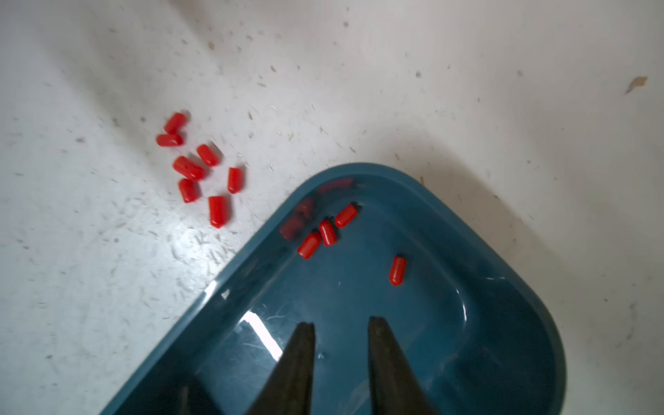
Is the spot at (485, 223) more distant from the camera than 10 cm? Answer yes or no.
yes
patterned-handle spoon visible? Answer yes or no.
no
